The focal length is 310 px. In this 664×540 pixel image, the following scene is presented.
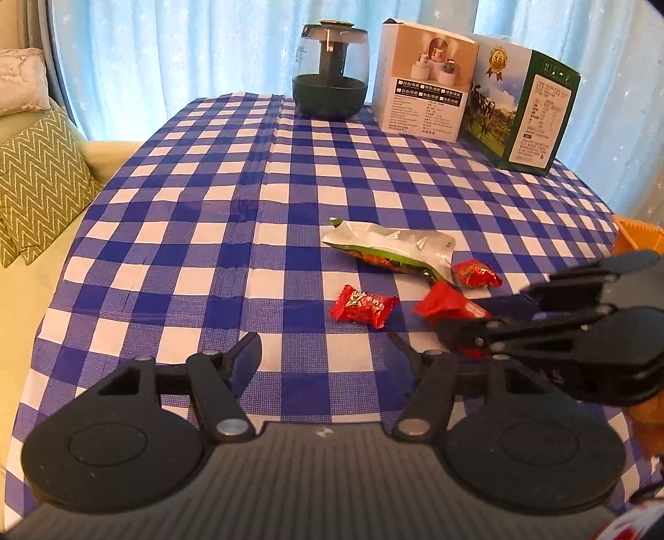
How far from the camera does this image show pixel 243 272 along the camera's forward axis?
226 millimetres

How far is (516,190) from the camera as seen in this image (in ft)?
1.20

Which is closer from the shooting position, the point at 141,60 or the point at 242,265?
the point at 242,265

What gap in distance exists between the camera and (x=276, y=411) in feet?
0.52

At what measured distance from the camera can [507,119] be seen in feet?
1.20

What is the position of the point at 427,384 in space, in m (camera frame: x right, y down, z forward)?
(0.029, 0.034, 0.077)

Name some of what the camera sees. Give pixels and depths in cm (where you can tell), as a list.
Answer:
- white carton (425, 79): 39.2 cm
- orange container (637, 239)
- green carton (525, 104): 33.4 cm
- dark glass pot (330, 71)
- small red candy (363, 308): 19.7 cm

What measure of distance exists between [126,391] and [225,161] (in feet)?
1.03

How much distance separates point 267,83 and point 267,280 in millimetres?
708

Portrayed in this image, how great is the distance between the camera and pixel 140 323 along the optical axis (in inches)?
7.24

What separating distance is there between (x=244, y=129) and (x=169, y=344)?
343 mm

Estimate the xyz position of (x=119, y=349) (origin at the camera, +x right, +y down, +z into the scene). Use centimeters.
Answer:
(-13.6, 5.8, 16.8)

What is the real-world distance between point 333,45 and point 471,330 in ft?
1.49

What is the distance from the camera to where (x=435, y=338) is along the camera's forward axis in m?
0.20

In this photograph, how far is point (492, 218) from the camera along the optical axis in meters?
0.31

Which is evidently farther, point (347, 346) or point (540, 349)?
point (347, 346)

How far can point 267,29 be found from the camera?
603 millimetres

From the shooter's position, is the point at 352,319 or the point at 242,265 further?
the point at 242,265
